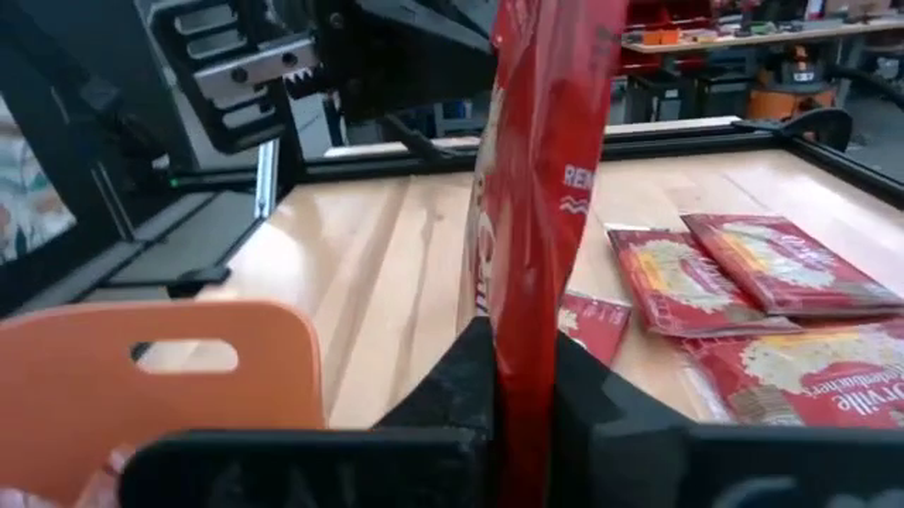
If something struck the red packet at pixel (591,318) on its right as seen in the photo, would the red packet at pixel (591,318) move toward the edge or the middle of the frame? the middle
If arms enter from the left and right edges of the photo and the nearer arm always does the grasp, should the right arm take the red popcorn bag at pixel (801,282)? yes
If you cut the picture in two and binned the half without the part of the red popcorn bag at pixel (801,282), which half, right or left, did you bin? left
